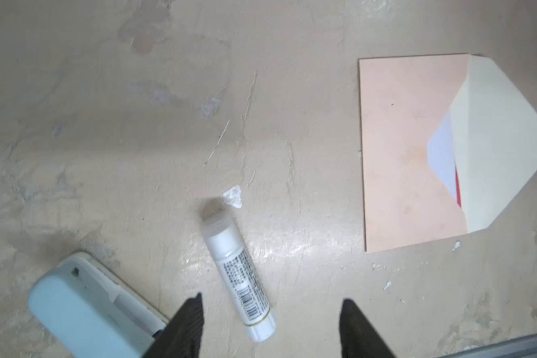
Reading across the image the way English is read, which one comes later, the glue stick located at [239, 274] or the letter located at [440, 152]?
the letter

Would pushing the letter located at [440, 152] toward the gripper mean moving it leftward in the camera's view?
yes

